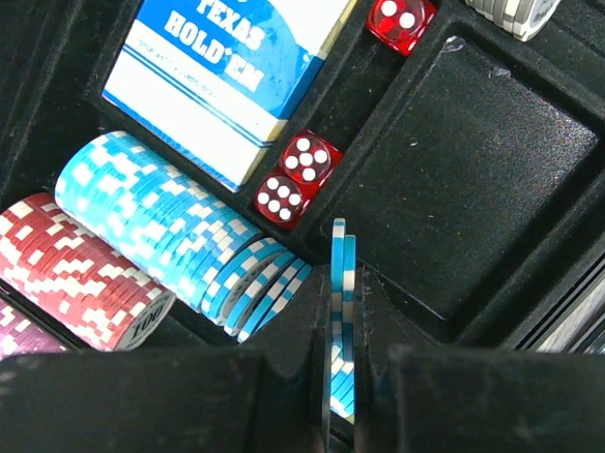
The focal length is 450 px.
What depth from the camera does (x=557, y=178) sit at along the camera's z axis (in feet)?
0.509

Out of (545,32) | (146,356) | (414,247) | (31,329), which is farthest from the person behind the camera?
(31,329)

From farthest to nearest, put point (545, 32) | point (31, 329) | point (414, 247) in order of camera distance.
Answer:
point (31, 329)
point (414, 247)
point (545, 32)

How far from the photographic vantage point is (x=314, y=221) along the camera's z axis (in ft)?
0.557

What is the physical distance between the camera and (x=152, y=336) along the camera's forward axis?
0.214 meters

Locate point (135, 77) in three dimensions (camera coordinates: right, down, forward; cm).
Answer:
(-6.2, -5.6, 17.3)

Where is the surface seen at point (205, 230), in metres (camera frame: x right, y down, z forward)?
(-0.034, 0.001, 0.163)

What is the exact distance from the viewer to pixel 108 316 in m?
0.178

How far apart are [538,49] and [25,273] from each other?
0.668ft

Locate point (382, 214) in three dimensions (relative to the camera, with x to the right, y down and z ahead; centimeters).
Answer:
(3.3, -0.5, 17.8)

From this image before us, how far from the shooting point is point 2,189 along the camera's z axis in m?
0.184

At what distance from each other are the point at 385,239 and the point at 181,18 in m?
0.111

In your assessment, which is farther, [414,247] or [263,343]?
[414,247]

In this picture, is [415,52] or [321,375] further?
[415,52]

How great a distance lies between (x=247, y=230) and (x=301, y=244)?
0.021m

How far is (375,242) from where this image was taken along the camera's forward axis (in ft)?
0.594

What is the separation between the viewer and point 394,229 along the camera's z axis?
0.582 ft

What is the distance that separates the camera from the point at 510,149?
158 millimetres

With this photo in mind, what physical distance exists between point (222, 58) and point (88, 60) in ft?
0.172

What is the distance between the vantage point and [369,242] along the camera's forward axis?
182 millimetres

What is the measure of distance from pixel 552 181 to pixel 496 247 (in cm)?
3.2

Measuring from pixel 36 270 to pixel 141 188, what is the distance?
0.184 feet

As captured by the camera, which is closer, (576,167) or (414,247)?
(576,167)
